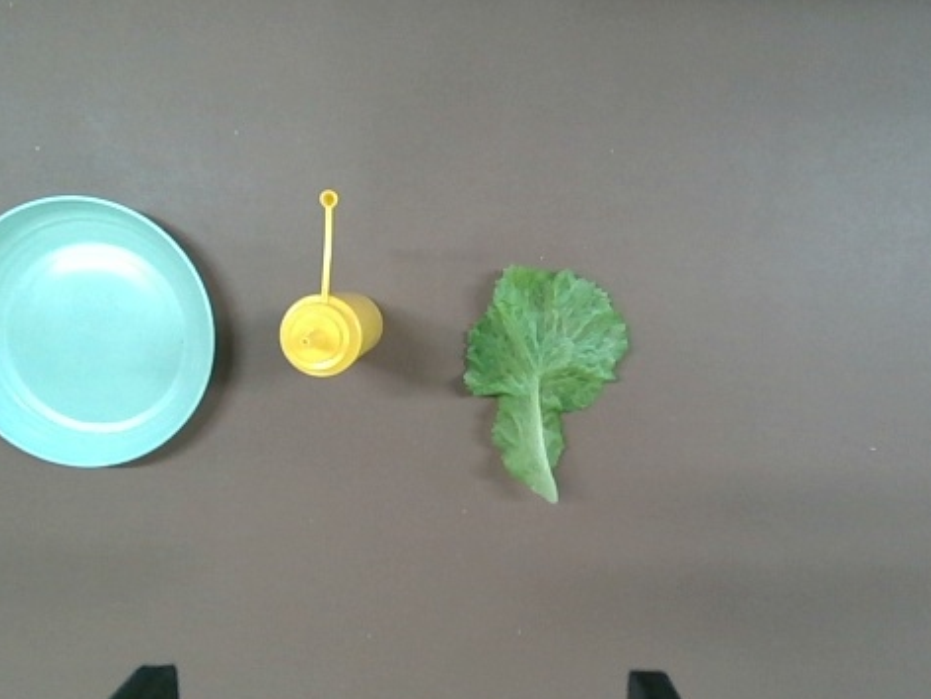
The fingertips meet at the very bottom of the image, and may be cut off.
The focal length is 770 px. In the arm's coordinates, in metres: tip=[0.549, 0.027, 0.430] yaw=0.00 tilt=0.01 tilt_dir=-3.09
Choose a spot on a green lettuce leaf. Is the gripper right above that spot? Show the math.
Green lettuce leaf: pixel (545, 352)
Going straight down, the gripper lands at: (444, 422)
Offset right in the picture ≈ 0.076 m
Offset up in the picture ≈ 0.054 m
Picture right, in the arm's axes = (cos(yaw), sin(yaw)) = (cos(0.00), sin(0.00)) = (1.000, 0.000)
Picture up, in the arm's axes = (-sin(yaw), cos(yaw)) = (0.000, 1.000)
Move = offset right · picture right + offset up · picture up = 0.076 · (1.000, 0.000) + 0.054 · (0.000, 1.000) = (0.076, 0.054) m
Target = tip + move = (0.549, 0.027) + (0.076, 0.054) = (0.625, 0.081) m
Distance to move = √(0.076² + 0.054²) = 0.093 m
Lined up (within 0.02 m)? 0.093 ≥ 0.02, so no
